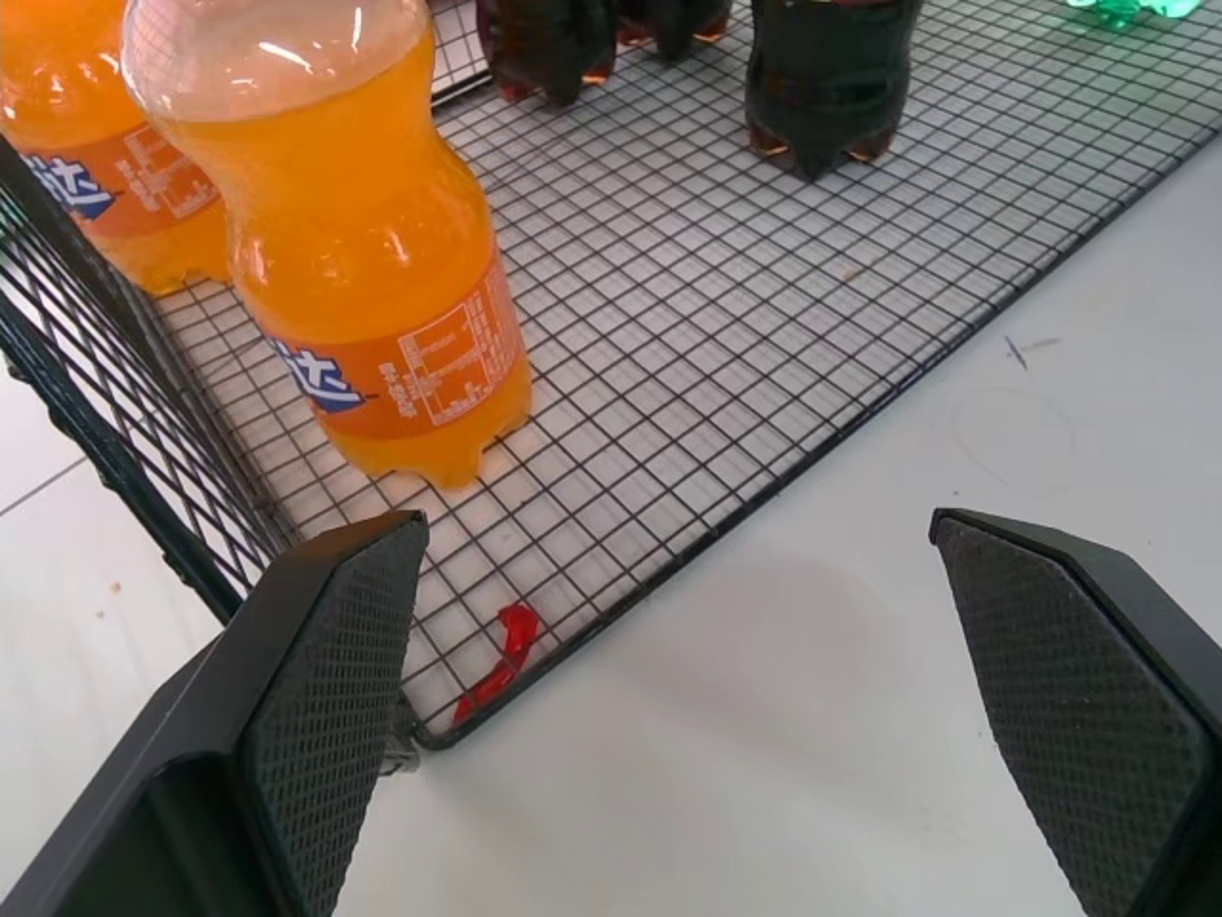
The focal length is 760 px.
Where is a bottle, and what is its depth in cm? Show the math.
Pixel: (363, 243)
Opposite edges: (231, 263), (477, 187)
Span in pixels = √((477 - 231)² + (263 - 187)²) = 257 px
Physical span ≈ 5.7 cm
Distance from the camera = focal length · physical span / span in pixels = 760 · 5.7 / 257 = 16.9 cm
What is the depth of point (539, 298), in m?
0.27
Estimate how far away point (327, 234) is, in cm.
15.3
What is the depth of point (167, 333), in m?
0.27
